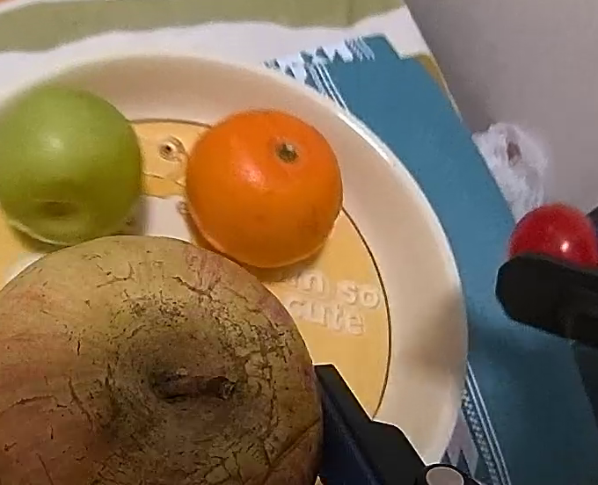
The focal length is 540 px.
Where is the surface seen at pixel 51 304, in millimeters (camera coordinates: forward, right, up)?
(76, -37, -10)

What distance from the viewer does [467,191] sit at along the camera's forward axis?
0.272 metres

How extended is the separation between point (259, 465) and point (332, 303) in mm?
134

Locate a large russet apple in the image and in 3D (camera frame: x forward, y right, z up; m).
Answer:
(141, 412), at (0.072, -0.021, -0.024)

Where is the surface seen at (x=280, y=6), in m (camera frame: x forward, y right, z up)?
(0.580, -0.010, 0.267)

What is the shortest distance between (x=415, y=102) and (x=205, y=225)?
0.162 m

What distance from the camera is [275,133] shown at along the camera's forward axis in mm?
181

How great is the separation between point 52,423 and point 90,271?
1.04 inches

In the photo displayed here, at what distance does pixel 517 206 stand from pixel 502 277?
67.7 cm

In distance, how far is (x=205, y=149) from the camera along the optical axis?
0.178 m

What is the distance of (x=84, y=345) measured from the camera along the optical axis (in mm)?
73

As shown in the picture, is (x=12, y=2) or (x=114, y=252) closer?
(x=114, y=252)

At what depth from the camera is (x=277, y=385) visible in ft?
0.288

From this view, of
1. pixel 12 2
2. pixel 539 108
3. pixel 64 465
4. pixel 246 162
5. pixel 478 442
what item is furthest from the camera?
pixel 539 108

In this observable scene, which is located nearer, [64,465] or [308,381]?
[64,465]

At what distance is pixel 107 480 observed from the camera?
0.066 meters

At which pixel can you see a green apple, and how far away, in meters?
(66, 162), 0.147 meters

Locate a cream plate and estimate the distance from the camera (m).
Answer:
[426,254], 0.211 m

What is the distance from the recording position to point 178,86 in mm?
213

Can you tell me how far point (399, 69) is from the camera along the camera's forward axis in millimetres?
301
